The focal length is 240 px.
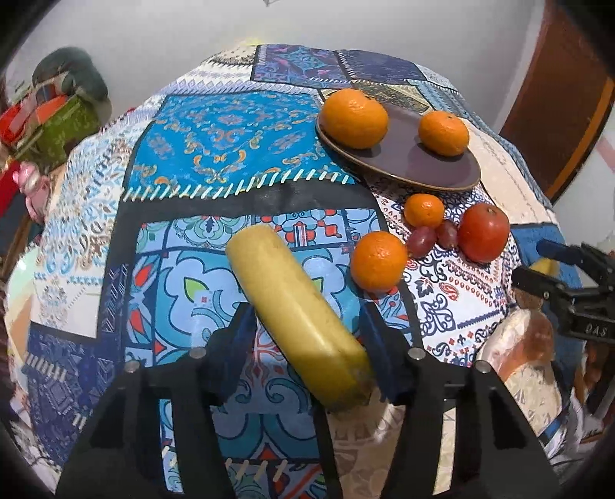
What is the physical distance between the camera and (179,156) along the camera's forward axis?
192 mm

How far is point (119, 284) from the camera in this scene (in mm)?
135

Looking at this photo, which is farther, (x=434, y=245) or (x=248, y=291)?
(x=434, y=245)

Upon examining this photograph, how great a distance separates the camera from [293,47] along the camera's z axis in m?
0.430

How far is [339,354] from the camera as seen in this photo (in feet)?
0.333

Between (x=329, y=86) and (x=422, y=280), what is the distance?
40.6cm

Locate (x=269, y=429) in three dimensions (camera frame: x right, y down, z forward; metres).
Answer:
(-0.020, 0.094, 0.094)

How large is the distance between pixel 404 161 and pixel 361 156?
52mm

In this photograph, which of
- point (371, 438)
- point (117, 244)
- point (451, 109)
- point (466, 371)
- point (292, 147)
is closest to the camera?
point (466, 371)

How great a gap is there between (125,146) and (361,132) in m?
0.237

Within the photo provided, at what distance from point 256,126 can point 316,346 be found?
0.230 metres

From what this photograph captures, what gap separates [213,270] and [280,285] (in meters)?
0.051

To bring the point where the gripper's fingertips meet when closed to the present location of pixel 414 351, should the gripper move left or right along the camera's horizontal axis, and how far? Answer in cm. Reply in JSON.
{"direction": "right", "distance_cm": 3.8}

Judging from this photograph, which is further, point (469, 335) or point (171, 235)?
point (171, 235)

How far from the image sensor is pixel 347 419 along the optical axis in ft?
0.317

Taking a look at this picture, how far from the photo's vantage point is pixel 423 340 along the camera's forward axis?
126mm

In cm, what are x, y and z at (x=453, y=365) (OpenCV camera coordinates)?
(5.1, 4.2, 6.5)

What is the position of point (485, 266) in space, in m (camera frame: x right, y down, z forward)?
(0.153, 0.016, 0.163)

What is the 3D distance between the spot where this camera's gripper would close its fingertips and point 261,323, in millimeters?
28

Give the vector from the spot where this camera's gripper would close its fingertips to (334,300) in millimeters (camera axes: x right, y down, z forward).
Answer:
(16, -3, 10)

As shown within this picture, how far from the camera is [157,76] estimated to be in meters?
0.825

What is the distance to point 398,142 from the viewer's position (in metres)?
0.243

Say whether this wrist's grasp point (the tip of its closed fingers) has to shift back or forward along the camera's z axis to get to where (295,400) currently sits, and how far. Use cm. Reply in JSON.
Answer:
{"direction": "back", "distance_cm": 2.6}

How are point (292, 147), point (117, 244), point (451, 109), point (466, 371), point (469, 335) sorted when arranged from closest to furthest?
point (466, 371), point (469, 335), point (117, 244), point (292, 147), point (451, 109)

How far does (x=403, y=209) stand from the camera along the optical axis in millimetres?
192

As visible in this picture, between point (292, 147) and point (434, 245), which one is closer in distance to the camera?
point (434, 245)

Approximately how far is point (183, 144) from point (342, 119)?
0.157 meters
